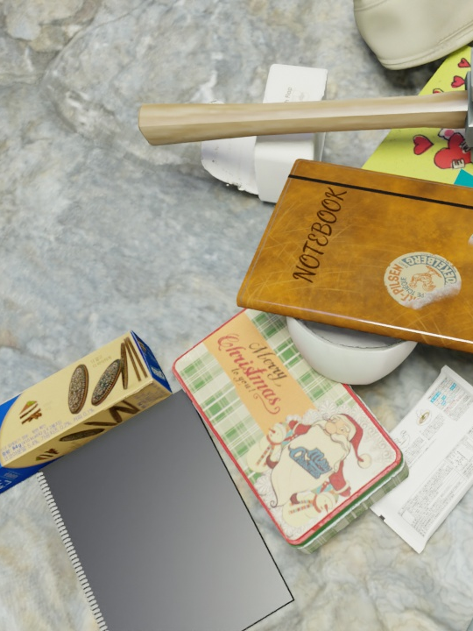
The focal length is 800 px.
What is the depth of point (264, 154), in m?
0.703
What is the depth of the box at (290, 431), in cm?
67.0
